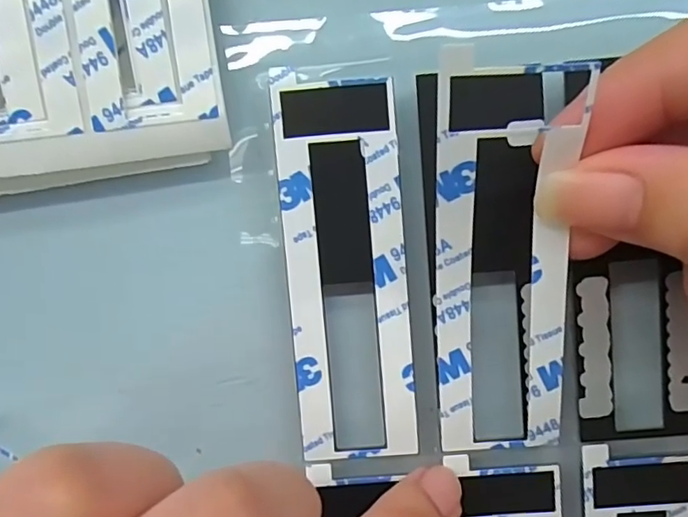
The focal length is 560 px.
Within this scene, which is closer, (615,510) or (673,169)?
(673,169)

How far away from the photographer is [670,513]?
5.26 inches

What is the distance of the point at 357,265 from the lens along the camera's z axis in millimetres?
129

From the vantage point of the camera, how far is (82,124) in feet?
0.40

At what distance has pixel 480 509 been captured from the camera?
132mm

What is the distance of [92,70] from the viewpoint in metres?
0.12

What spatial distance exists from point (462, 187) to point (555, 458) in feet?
0.23

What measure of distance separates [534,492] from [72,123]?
0.13m

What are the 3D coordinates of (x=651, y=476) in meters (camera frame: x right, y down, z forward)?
(0.073, 0.052, 0.133)

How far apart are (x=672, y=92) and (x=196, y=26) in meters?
0.09

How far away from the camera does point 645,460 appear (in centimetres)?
13.2

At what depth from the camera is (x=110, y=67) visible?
12.0cm

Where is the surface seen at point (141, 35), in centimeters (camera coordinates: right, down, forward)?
(-4.3, -4.8, 12.0)

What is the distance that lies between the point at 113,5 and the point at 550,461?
0.14m

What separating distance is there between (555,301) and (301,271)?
5.7 centimetres

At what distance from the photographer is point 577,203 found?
0.349ft

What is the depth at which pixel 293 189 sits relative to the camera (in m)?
0.13

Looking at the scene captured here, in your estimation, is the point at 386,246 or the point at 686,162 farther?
the point at 386,246

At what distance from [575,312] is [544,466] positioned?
38mm

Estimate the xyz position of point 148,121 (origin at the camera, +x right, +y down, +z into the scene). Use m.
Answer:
(-0.042, -0.030, 0.122)
